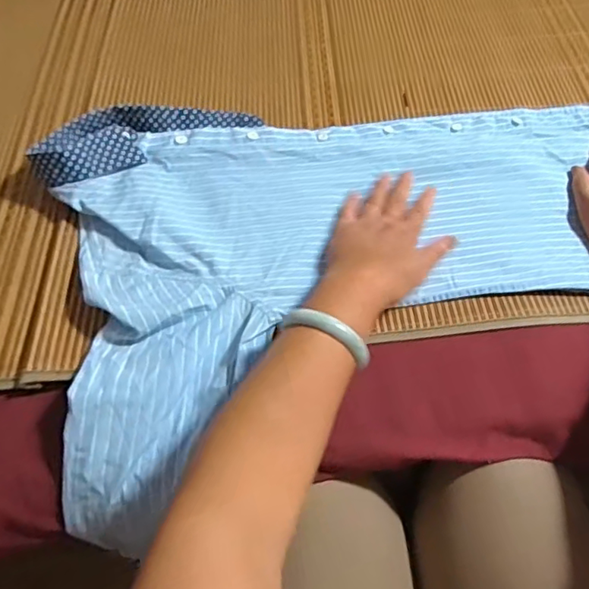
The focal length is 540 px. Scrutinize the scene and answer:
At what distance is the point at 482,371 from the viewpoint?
0.46 metres

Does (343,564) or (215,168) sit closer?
(343,564)

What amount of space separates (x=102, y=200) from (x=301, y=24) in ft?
1.23

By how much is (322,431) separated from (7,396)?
27.9 centimetres

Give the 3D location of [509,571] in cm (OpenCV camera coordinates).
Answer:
(17.0, 21.6, 42.7)

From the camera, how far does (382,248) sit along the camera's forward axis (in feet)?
1.60

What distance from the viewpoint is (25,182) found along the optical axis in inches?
24.22

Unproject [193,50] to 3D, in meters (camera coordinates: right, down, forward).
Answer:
(-0.131, -0.323, 0.714)

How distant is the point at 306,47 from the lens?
69.9 cm

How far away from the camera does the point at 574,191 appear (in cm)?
55.3

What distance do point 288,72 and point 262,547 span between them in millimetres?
554

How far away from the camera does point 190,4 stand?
76.4 centimetres

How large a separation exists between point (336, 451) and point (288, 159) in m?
0.31

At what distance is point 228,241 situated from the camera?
1.801ft

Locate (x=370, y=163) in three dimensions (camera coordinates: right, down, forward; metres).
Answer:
(0.084, -0.146, 0.584)

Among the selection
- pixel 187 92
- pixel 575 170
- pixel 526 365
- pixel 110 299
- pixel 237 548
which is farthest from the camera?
pixel 187 92

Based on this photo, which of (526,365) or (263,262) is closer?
(526,365)

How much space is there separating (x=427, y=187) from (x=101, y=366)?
35.9cm

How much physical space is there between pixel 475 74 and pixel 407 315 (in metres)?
0.37

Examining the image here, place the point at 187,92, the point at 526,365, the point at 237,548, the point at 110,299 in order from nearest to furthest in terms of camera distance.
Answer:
the point at 237,548, the point at 526,365, the point at 110,299, the point at 187,92

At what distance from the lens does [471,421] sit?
45.3 cm

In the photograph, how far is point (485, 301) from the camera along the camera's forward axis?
49.9cm

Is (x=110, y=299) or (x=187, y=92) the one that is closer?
(x=110, y=299)
